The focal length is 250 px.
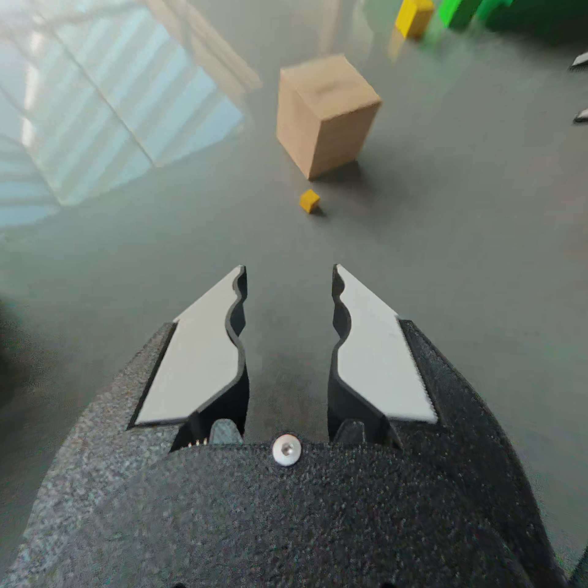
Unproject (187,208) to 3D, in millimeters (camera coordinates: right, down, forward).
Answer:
(-78, -63, 181)

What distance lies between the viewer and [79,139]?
0.188m

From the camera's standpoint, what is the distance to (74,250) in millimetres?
162

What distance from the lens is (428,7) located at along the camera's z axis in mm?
259

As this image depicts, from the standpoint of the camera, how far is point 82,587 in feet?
0.119

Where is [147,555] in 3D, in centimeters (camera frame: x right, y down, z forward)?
(-2.3, 4.1, 3.9)

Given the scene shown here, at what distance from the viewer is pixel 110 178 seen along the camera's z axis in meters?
0.181

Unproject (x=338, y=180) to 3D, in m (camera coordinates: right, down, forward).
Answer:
(0.037, -0.094, 0.204)

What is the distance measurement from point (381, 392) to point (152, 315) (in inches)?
5.60

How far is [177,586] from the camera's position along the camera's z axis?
36mm

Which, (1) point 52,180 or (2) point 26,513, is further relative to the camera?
(1) point 52,180

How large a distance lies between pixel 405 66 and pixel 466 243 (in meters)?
0.213

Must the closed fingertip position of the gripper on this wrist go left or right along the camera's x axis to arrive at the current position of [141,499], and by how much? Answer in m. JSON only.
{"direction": "left", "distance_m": 0.028}

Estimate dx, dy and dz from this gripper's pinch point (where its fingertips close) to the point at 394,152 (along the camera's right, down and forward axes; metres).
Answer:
(0.090, -0.112, 0.068)

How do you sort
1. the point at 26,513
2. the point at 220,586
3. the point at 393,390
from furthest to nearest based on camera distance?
the point at 26,513 > the point at 393,390 > the point at 220,586

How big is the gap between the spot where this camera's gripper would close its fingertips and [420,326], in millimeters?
97

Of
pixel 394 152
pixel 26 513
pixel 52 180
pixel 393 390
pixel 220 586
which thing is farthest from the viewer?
pixel 394 152

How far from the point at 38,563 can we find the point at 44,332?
0.148 meters

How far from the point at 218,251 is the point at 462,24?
40.6cm

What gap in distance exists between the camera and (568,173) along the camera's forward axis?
9.31 inches

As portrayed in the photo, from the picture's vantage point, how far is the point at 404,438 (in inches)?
2.29

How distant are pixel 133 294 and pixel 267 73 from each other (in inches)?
9.36

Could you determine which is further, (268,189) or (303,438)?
(268,189)

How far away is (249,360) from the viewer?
15.3cm

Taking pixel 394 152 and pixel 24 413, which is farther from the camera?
pixel 394 152

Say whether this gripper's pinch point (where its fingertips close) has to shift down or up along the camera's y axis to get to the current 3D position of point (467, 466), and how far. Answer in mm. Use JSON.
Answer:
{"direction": "down", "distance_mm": 52}

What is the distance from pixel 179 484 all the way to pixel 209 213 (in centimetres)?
17.0
